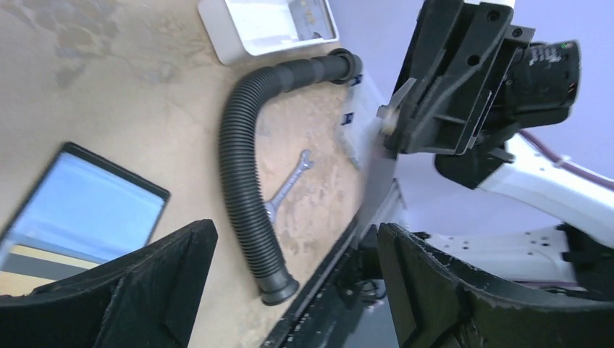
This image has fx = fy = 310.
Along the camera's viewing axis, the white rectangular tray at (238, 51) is 38.8 centimeters out.
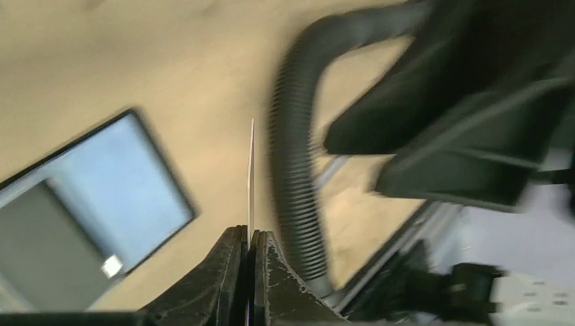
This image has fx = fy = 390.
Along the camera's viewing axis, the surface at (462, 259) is 82.9 centimeters out.
